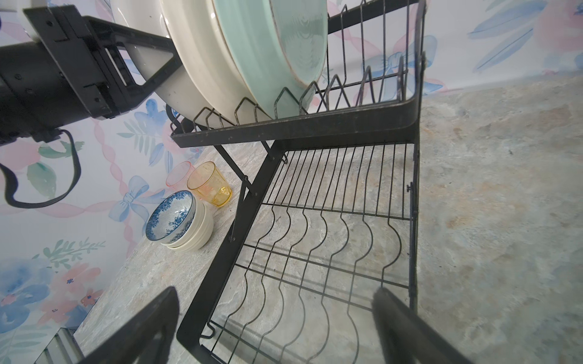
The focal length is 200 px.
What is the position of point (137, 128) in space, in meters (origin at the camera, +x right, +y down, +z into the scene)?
(-0.449, -0.164, 0.665)

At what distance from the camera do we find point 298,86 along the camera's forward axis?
0.675 feet

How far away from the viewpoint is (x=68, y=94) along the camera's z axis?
15.8 cm

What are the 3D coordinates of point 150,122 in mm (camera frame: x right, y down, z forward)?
(-425, -193, 698)

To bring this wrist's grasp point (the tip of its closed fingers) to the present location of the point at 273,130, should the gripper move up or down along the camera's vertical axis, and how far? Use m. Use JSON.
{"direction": "up", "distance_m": 0.093}

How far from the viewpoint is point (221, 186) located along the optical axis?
0.504m

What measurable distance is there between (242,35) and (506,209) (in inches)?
14.84

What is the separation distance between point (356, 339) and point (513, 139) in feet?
1.221

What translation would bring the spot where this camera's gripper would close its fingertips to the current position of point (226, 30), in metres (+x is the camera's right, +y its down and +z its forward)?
(-0.035, -0.155, 0.056)

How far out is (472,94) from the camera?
15.72 inches

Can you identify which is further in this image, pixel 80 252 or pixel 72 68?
pixel 80 252

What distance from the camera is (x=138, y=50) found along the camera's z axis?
192mm

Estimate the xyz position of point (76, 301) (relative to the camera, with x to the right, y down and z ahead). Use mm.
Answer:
(-536, 302, 548)

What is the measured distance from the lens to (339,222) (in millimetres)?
362

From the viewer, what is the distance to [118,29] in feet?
0.555

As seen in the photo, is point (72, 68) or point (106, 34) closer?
point (72, 68)

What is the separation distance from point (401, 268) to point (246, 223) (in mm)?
268

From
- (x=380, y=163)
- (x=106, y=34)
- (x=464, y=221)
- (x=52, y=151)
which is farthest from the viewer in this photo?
(x=52, y=151)

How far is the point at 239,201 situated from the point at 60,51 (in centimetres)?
28.4

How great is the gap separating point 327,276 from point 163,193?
2.125 ft

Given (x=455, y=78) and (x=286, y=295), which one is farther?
(x=455, y=78)

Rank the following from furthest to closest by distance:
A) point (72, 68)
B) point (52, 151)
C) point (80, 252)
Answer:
point (80, 252), point (52, 151), point (72, 68)

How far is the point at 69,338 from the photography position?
49.1cm

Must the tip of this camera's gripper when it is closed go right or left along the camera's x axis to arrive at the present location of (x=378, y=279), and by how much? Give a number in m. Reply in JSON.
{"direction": "right", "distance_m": 0.146}

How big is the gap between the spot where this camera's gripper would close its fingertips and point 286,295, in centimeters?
26.4

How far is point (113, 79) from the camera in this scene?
6.57 inches

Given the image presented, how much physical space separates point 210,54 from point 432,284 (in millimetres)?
346
